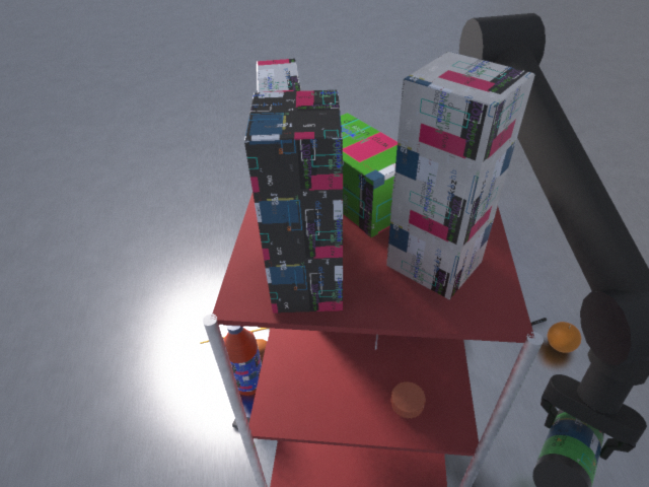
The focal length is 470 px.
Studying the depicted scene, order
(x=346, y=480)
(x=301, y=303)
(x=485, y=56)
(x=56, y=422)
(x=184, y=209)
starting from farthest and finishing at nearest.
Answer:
(x=184, y=209) > (x=56, y=422) > (x=346, y=480) > (x=485, y=56) > (x=301, y=303)

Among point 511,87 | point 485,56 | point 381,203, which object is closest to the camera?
point 511,87

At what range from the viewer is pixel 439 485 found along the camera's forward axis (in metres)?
0.811

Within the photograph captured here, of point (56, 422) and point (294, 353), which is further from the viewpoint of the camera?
point (56, 422)

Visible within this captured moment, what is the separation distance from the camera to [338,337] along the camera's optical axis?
73.9 centimetres

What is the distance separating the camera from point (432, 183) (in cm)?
39.8

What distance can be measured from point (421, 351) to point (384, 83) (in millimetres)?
1527

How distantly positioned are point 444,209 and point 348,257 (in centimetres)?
14.1

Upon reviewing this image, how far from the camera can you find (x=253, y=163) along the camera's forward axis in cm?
34.1

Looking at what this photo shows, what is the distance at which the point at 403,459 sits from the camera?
2.771 feet

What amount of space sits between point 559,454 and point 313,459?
0.423 m

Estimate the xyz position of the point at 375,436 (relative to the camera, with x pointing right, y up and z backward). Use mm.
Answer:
(68, -256, -622)

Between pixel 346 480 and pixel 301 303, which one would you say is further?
pixel 346 480

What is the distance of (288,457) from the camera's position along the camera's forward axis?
2.799 feet

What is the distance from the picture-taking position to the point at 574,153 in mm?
626

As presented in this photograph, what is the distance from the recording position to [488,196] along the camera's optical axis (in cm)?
40.9

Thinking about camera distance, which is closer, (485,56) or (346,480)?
(485,56)

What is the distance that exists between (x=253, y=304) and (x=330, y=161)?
0.191 m

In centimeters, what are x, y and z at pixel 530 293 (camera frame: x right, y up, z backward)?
(49.6, -12.1, -112.7)

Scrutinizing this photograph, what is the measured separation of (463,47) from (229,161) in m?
0.991

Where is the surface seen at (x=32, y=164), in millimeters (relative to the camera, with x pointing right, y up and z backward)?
(-997, 269, -1604)

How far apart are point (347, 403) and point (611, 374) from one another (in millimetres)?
338

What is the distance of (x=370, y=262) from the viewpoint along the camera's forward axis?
50.7 centimetres
